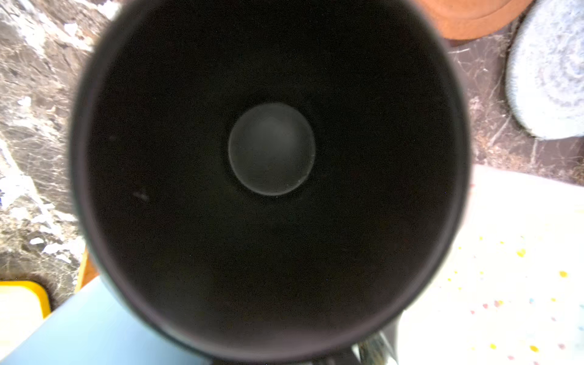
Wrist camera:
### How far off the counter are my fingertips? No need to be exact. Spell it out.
Sixty-nine millimetres

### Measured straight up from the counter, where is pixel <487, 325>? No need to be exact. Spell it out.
Seventy-four millimetres

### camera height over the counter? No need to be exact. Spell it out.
One hundred forty-seven millimetres

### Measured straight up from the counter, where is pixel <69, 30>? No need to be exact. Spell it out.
Zero millimetres

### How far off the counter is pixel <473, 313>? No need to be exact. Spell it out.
Sixty-eight millimetres

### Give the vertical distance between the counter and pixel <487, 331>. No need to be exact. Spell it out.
Seventy-six millimetres

